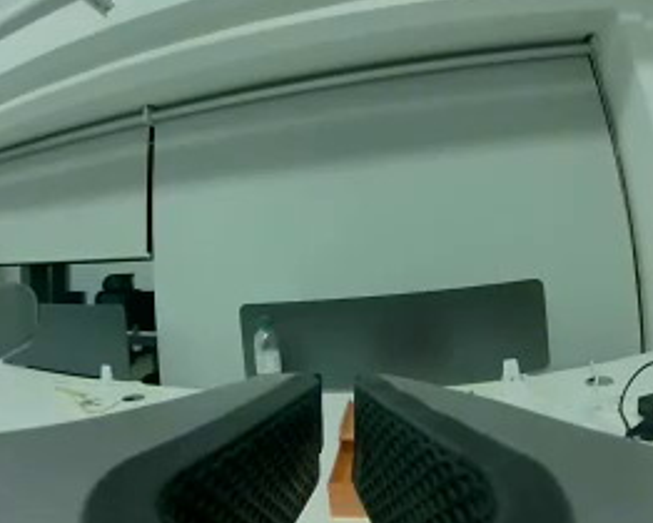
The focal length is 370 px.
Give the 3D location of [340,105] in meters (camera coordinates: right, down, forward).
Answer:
(0.050, -0.572, 1.308)

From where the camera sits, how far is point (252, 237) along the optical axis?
139.1 centimetres

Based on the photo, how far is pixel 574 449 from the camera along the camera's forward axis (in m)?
0.07

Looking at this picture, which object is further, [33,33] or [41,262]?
[41,262]

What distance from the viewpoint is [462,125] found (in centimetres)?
120.6

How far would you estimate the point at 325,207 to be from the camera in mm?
1324

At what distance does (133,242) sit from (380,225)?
3.433 ft

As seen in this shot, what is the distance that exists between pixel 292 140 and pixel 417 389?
1347mm

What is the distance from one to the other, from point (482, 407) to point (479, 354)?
0.96 meters

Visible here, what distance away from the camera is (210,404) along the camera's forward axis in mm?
92

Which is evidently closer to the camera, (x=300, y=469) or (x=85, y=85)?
(x=300, y=469)

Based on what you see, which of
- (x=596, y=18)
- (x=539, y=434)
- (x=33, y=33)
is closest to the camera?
(x=539, y=434)

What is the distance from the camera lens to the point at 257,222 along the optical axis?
1386 millimetres

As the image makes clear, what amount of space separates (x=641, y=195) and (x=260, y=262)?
133.3 cm

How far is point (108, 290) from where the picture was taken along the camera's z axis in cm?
159.3

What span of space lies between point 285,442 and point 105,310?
133.6 cm

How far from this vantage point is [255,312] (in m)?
1.08

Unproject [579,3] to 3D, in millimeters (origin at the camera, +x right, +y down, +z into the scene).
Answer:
(830, -803, 898)

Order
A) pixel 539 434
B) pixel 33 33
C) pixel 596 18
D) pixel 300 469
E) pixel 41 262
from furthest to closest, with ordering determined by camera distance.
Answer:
pixel 41 262, pixel 33 33, pixel 596 18, pixel 300 469, pixel 539 434

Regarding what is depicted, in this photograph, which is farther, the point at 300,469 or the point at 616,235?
the point at 616,235

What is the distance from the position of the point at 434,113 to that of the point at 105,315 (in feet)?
4.40

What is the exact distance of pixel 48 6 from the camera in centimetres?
97.8

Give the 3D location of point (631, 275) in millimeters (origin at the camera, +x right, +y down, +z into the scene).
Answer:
(1026, 83, 1081)
